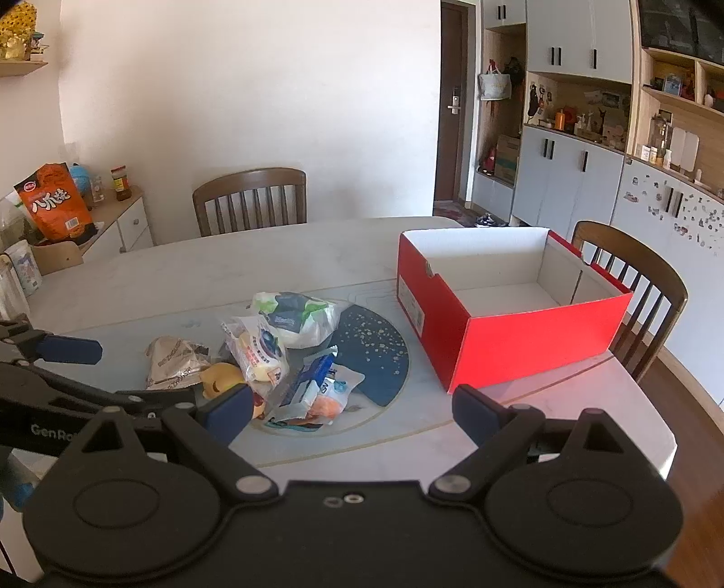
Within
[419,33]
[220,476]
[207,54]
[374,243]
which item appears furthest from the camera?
[419,33]

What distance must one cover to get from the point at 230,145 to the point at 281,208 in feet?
1.117

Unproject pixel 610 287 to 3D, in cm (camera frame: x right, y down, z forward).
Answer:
(36.2, -2.9, 37.5)

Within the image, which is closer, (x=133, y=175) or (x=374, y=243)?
(x=374, y=243)

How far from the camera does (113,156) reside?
3.306 ft

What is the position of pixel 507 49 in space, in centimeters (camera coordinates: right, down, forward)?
(147.3, -248.5, 226.3)

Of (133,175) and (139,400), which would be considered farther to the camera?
(133,175)

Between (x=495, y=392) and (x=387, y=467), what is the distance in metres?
0.157

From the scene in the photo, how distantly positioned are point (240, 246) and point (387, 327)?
1.287 ft

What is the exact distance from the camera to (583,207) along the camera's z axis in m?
1.812

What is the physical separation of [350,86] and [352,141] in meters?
0.240

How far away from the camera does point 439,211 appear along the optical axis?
10.130ft

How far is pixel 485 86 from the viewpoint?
2.423 meters

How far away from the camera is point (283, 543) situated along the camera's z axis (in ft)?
0.137

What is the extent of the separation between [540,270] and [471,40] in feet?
10.102

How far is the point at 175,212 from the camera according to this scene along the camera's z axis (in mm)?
1235

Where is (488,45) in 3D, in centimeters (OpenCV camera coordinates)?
(124.5, -244.7, 224.2)

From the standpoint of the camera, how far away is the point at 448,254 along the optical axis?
492mm

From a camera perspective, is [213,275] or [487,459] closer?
[487,459]

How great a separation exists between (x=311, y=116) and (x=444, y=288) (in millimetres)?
1147

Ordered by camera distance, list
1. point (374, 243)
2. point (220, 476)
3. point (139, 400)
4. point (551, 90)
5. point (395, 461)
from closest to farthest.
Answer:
point (220, 476) < point (139, 400) < point (395, 461) < point (374, 243) < point (551, 90)

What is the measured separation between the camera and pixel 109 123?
926 millimetres

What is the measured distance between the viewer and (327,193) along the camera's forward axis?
1.380m
